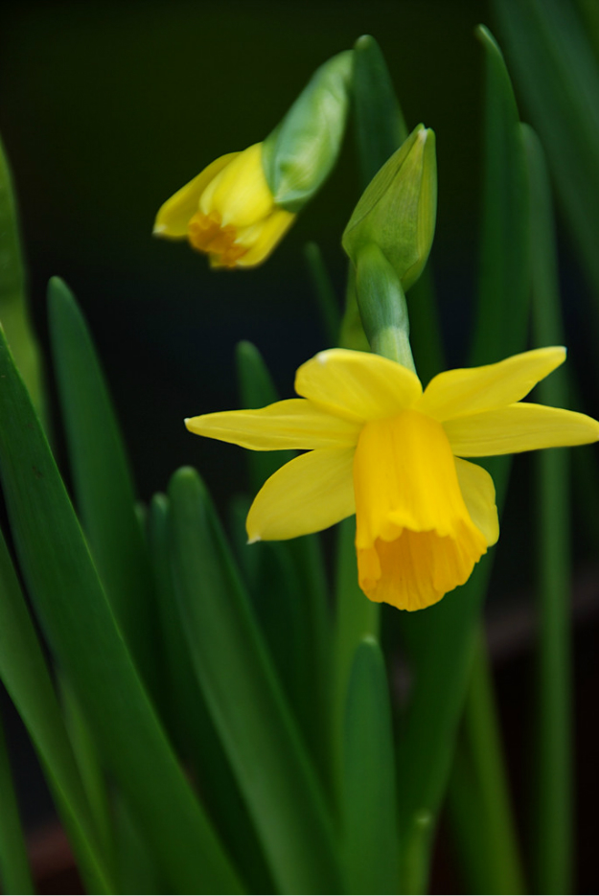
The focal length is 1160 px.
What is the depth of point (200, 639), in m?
0.176
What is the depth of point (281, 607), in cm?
20.1
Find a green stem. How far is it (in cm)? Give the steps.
Position in the image: (347, 626)
Edge pixels: (339, 783), (353, 516)
Apparent span = sqrt((353 - 339)^2 + (783 - 516)^2) = 267 px
Actual span ≈ 4.4 cm
Depth = focal length * actual span / apparent span = 1160 * 4.4 / 267 = 19.1 cm
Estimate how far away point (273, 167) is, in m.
0.160
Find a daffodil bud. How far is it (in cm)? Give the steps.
Position in the image: (263, 178)
Edge pixels: (195, 247), (351, 52)
Apparent span = sqrt((351 - 195)^2 + (247 - 52)^2) = 250 px
Actual span ≈ 3.5 cm
Depth = focal length * actual span / apparent span = 1160 * 3.5 / 250 = 16.2 cm
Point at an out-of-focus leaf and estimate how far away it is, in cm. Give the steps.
Position in the image: (103, 478)
Edge pixels: (54, 277), (151, 691)
Apparent span = sqrt((151 - 54)^2 + (691 - 277)^2) = 425 px
Actual span ≈ 6.8 cm
Depth = focal length * actual span / apparent span = 1160 * 6.8 / 425 = 18.6 cm
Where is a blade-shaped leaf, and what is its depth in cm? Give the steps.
Position in the image: (298, 561)
Edge pixels: (248, 342), (325, 775)
Apparent span = sqrt((325 - 248)^2 + (775 - 342)^2) = 440 px
Actual span ≈ 8.0 cm
Depth = focal length * actual span / apparent span = 1160 * 8.0 / 440 = 21.1 cm
